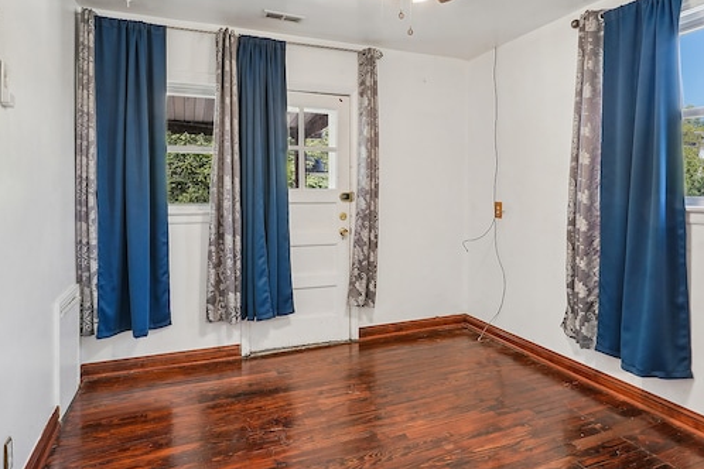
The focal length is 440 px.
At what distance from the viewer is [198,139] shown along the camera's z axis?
135 inches

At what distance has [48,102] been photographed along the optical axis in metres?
2.41

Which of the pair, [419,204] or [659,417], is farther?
[419,204]

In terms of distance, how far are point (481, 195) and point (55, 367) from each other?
336 centimetres

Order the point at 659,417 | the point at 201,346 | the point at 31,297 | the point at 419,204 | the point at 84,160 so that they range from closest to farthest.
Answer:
the point at 31,297 < the point at 659,417 < the point at 84,160 < the point at 201,346 < the point at 419,204

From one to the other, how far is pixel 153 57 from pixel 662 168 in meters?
3.33

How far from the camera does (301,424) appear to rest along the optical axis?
8.27 feet

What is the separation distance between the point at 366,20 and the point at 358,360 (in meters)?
2.56

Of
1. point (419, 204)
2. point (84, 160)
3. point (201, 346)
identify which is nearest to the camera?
point (84, 160)

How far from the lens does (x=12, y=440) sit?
184 centimetres

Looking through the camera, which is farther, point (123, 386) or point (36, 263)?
point (123, 386)

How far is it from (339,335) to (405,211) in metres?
1.24

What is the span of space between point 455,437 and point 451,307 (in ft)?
6.60

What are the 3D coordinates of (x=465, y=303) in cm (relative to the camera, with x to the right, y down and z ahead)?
(112, 67, 431)

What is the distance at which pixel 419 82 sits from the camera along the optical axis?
4003 millimetres

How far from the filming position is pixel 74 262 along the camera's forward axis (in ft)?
9.64

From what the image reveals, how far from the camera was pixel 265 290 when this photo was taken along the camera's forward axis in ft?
11.3

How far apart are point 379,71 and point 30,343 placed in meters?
3.10

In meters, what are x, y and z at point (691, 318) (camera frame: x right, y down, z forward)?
(1.87, 0.46, 2.35)

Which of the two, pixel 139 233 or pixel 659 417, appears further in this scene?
pixel 139 233

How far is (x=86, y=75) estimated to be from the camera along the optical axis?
2.93m

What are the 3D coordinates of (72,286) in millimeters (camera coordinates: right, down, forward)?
(-1703, 311, 2842)

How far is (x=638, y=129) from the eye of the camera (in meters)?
2.45
